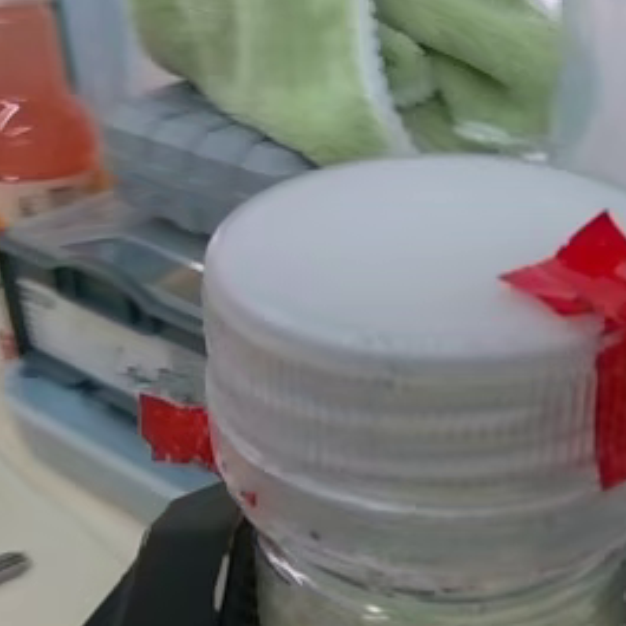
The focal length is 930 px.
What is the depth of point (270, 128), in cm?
35.7
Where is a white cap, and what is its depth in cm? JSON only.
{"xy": [405, 416], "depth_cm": 5.8}
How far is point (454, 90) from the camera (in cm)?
34.6
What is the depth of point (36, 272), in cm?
39.6
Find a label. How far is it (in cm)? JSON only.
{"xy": [121, 357], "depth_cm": 37.4}
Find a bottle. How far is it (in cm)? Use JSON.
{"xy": [27, 140], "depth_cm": 42.2}
